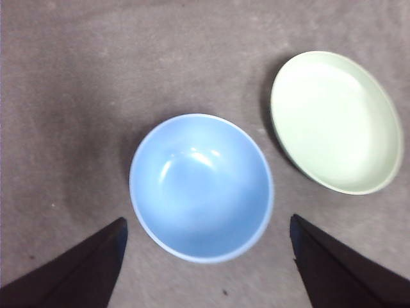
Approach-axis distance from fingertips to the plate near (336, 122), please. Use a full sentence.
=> For the fingertips to be even with the plate near (336, 122), the arm must advance 29.2 cm.
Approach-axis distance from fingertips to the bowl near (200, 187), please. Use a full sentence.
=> For the fingertips to be even with the bowl near (200, 187), the arm must advance 17.8 cm.
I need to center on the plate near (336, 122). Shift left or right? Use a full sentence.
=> To line up with the plate near (336, 122), the gripper must shift right.
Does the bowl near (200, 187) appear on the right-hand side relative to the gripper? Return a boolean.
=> False
